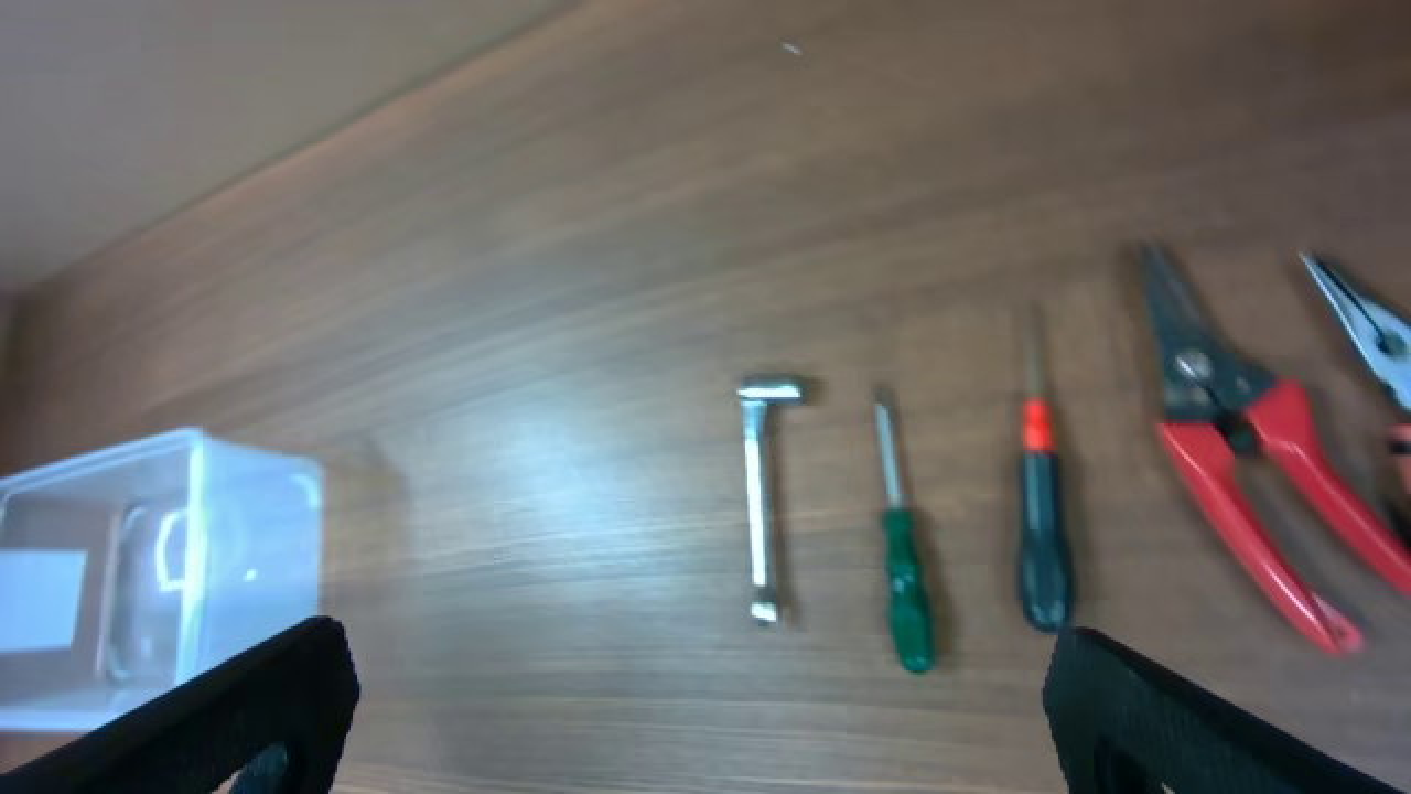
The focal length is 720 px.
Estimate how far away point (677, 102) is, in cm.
45.7
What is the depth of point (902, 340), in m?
0.363
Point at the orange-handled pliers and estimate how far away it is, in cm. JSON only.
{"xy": [1237, 411], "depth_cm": 28.5}
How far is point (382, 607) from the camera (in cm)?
48.4
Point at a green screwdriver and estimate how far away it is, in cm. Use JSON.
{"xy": [898, 519], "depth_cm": 33.6}
